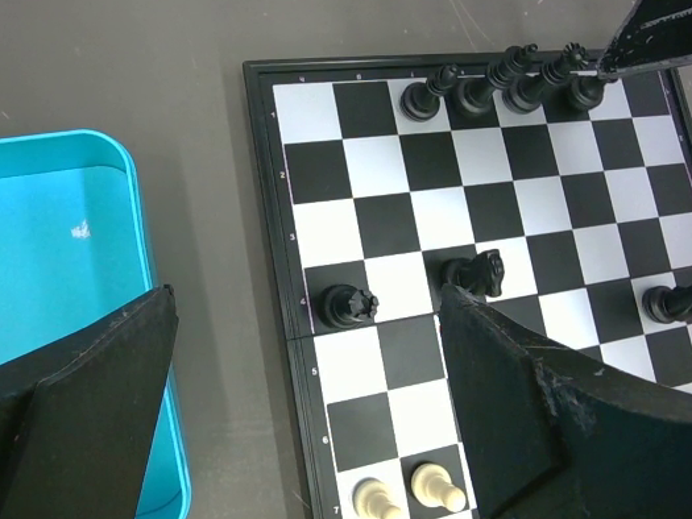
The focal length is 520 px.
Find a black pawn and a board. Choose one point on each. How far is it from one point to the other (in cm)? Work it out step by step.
Black pawn: pixel (422, 95), depth ≈ 30.1 cm
Board: pixel (592, 200), depth ≈ 33.1 cm
Offset across the image ≈ 13.2 cm
Depth offset = 33.1 - 30.1 = 3.0 cm
Distance = √(offset across the image² + depth offset²) = √(13.2² + 3.0²) = 13.5 cm
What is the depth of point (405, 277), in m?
0.292
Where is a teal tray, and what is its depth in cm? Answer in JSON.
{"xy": [9, 239], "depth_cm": 26.6}
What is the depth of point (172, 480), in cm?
26.3
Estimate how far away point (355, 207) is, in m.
0.293
